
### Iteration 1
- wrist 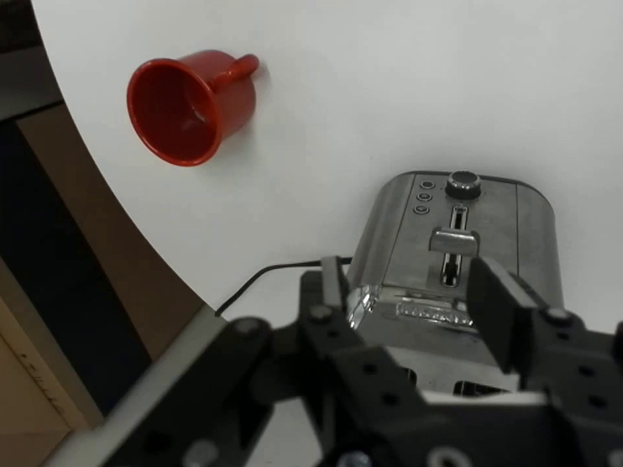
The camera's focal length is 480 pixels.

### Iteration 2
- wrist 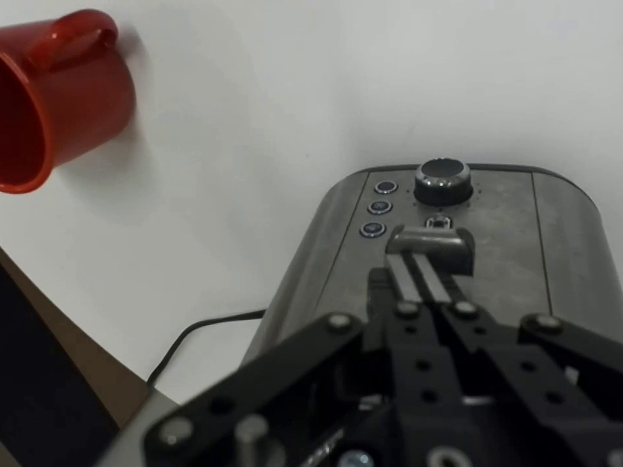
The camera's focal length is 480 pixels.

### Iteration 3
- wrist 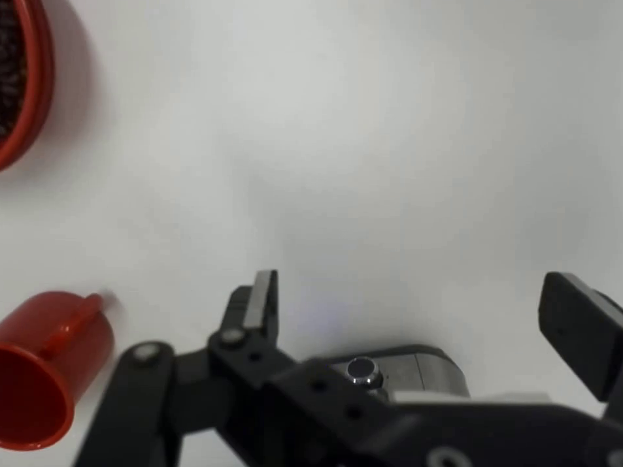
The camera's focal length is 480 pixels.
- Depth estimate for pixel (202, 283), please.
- Roughly 38.3 centimeters from the viewpoint.
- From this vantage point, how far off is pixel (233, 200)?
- Approximately 35.4 centimeters.
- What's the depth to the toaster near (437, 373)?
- 34.2 centimeters.
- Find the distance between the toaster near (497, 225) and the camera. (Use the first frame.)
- Maybe 35.2 centimeters.
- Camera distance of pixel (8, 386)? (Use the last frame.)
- Estimated at 37.5 centimeters.
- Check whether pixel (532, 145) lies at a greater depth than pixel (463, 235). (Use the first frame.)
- yes
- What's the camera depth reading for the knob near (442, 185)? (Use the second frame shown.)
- 22.4 centimeters or so.
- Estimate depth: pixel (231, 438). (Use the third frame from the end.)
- Maybe 9.5 centimeters.
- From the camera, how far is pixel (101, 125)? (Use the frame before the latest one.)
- About 30.6 centimeters.
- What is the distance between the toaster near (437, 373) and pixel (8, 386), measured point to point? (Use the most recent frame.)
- I get 32.7 centimeters.
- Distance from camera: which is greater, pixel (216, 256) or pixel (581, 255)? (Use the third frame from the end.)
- Pixel (216, 256) is further.
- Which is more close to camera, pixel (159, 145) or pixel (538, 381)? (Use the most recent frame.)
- Pixel (159, 145) is in front.
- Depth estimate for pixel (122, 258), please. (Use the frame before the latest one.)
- The depth is 41.3 centimeters.
